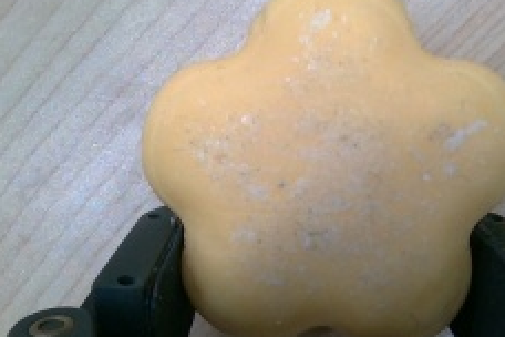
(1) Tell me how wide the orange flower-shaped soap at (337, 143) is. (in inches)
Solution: Somewhere near 2.1 inches.
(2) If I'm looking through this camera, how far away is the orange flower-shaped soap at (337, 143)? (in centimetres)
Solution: The camera is 6.5 centimetres from the orange flower-shaped soap at (337, 143).
